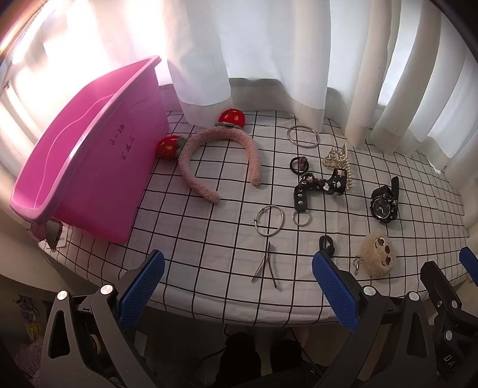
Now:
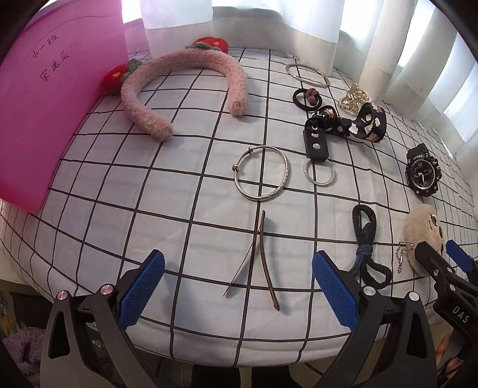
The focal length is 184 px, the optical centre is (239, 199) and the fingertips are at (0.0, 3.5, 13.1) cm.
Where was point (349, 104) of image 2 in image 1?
[330, 162]
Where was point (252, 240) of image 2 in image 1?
[264, 256]
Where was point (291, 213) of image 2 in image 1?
[284, 242]
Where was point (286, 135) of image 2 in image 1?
[283, 196]
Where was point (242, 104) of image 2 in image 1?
[257, 180]
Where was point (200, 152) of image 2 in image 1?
[236, 211]
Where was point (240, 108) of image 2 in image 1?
[256, 182]
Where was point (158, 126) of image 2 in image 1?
[212, 197]
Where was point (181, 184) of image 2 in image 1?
[228, 229]
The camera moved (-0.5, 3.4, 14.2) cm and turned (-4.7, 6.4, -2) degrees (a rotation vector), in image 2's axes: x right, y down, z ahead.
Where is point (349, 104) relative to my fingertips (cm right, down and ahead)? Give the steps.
Same point in image 1: (330, 162)
Lens distortion: too large to triangulate
Estimated depth ≈ 18.2 cm
Right of the camera ≈ 14.3 cm
Down from the camera ≈ -12.3 cm
From the fingertips = (right, down, depth) - fingertips = (14.3, -12.3, 18.2) - (0.0, 3.5, 13.1) = (14.3, -15.8, 5.1) cm
Between the fingers? no
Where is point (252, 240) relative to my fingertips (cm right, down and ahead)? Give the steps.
Same point in image 1: (264, 256)
Lens distortion: too large to triangulate
Estimated depth ≈ 12.7 cm
Right of the camera = (x - centre x) × depth / focal length = (252 - 239) × 12.7 / 184 = 0.9 cm
Down from the camera = (y - centre y) × depth / focal length = (240 - 199) × 12.7 / 184 = 2.8 cm
From the fingertips = (right, down, depth) - fingertips = (0.9, 2.8, 12.7) - (0.0, 3.5, 13.1) = (0.9, -0.7, -0.4) cm
Between the fingers? yes
